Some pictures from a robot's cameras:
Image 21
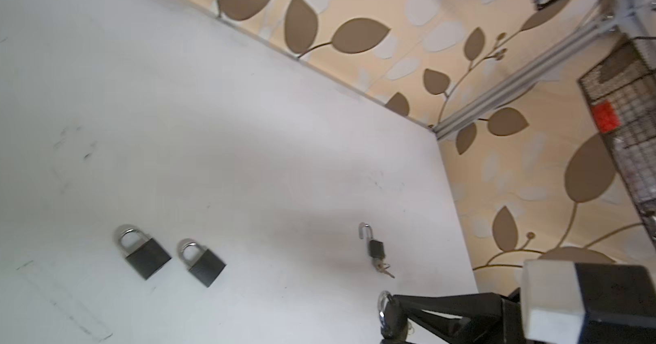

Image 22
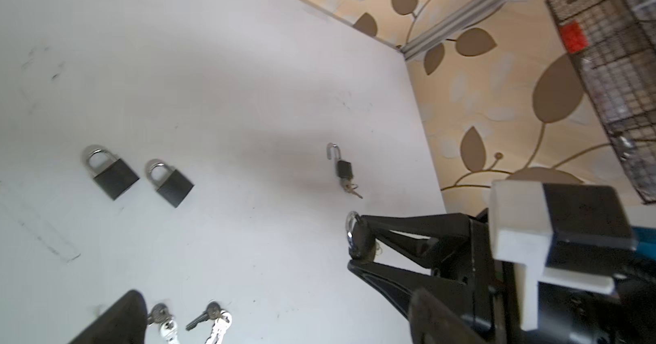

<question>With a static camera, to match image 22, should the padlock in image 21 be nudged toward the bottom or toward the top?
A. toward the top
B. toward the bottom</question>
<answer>A</answer>
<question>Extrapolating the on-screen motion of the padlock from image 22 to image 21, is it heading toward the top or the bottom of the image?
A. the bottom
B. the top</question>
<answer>A</answer>
